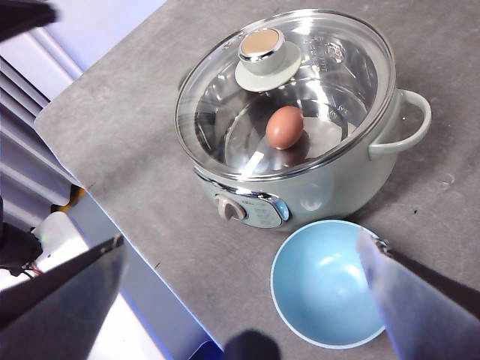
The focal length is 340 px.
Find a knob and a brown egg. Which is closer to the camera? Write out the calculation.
Knob: at (230, 209), depth ≈ 36.8 cm
Brown egg: at (286, 123), depth ≈ 41.2 cm
Depths: 36.8 < 41.2
Answer: knob
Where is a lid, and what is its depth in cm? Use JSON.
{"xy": [322, 63], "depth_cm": 42.2}
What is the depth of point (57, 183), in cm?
157.5
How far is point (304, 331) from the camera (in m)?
0.069
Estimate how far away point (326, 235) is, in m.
0.367
